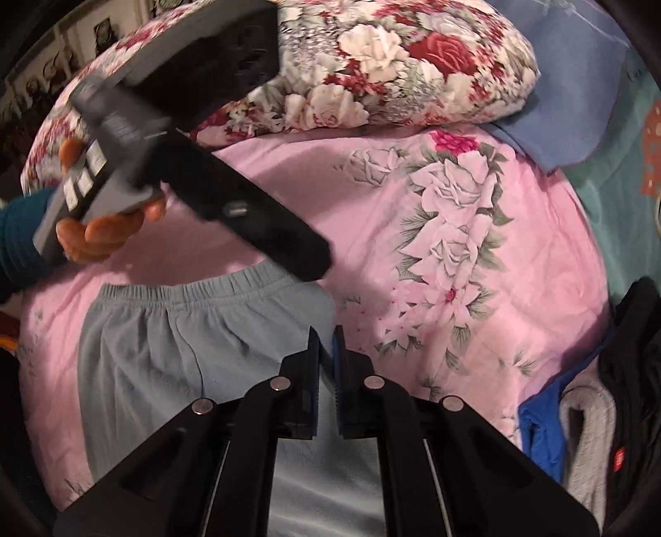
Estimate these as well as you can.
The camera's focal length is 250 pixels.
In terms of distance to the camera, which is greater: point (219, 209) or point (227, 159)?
point (227, 159)
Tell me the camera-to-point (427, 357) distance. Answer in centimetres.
17.7
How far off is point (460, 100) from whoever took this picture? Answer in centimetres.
21.6
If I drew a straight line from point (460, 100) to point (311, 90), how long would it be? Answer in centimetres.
17.0
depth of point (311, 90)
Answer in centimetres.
21.5
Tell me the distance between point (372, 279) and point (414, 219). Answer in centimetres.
7.5
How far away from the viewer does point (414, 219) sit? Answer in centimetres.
22.7
